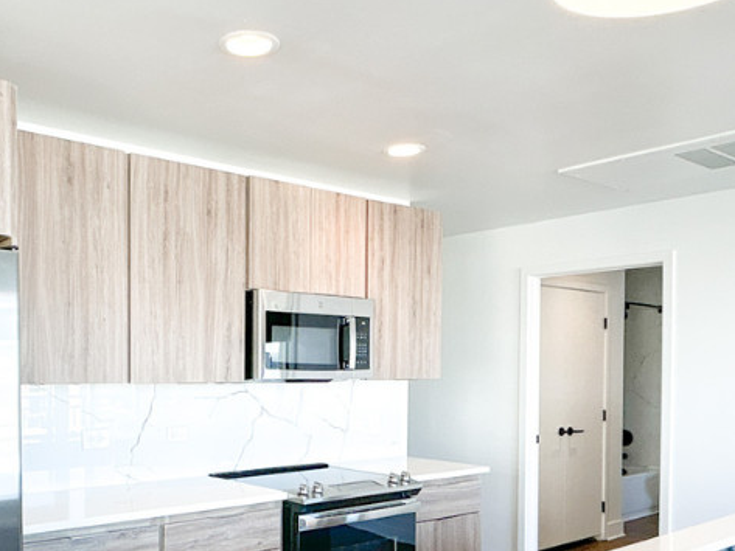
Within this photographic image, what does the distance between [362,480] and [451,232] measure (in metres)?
2.59

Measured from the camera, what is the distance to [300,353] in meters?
3.43

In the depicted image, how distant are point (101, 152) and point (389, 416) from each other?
2.24 m

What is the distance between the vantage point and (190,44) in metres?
2.34

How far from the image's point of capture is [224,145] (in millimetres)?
3397

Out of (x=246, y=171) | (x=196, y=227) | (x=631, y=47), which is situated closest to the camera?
(x=631, y=47)

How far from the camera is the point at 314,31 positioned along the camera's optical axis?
233 cm

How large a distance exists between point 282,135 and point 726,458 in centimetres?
301

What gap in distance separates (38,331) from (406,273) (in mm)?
2088

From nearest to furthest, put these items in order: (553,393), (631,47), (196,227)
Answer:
(631,47)
(196,227)
(553,393)

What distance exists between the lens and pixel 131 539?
2438 mm

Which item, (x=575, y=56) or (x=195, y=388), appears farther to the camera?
(x=195, y=388)

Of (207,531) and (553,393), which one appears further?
(553,393)

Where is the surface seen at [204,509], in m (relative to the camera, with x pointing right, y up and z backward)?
(-0.62, -0.88, -2.66)

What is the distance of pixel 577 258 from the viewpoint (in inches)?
204

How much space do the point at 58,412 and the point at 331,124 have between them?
5.27 ft

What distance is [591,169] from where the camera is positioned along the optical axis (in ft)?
13.3

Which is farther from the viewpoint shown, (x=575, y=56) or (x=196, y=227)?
(x=196, y=227)

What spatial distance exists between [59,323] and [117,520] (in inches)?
30.2

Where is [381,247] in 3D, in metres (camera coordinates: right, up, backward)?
(0.03, 0.11, -4.00)

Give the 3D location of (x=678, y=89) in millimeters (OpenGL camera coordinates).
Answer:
(1018, 600, -3011)

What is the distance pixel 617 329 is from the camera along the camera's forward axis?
6.68 m

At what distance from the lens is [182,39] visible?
2301mm
